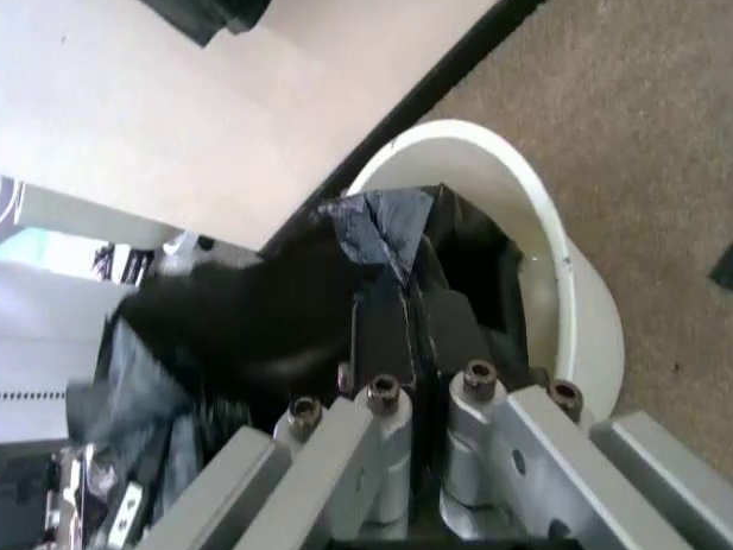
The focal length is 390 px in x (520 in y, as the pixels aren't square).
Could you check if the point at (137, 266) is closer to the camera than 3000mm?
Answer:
yes
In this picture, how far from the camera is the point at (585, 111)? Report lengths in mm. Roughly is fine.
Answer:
496mm
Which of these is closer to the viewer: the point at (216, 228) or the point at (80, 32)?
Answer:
the point at (80, 32)
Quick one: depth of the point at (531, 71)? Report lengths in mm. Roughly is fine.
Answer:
555mm
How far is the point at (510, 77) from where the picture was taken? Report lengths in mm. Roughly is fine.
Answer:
581mm
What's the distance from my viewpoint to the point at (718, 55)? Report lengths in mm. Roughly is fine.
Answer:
415mm
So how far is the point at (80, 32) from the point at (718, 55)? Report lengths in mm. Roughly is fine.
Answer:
736mm
